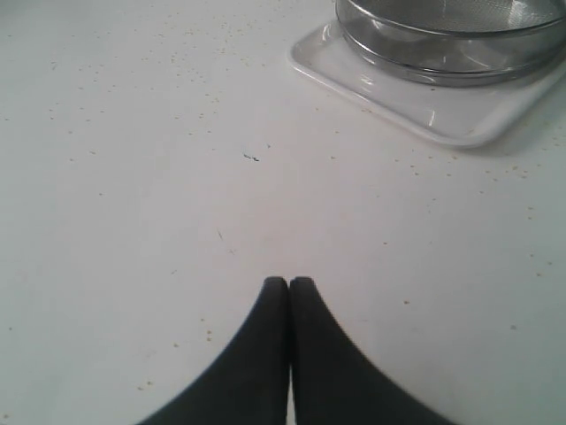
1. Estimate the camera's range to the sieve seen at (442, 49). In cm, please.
31.2 cm
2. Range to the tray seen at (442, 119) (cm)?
31.5 cm
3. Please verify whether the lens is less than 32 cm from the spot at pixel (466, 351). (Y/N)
Y
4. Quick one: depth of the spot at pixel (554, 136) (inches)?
11.6 in
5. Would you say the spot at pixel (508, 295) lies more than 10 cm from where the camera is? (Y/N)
Y
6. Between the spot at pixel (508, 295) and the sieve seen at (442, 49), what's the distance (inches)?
7.1 in
